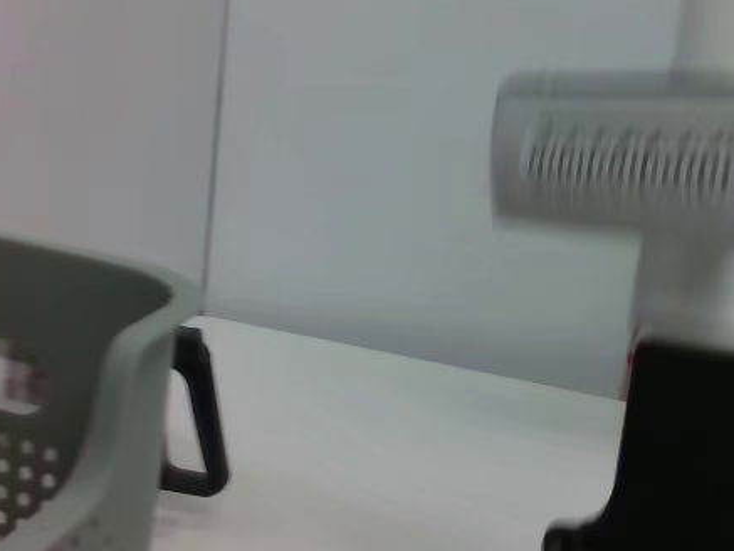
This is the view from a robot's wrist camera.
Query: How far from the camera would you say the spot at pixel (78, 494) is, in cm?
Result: 26.6 cm
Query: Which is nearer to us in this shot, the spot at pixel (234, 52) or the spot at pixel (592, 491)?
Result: the spot at pixel (592, 491)
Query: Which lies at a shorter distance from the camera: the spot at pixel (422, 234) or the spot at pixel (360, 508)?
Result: the spot at pixel (360, 508)
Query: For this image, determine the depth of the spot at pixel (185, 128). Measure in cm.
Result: 86.5 cm
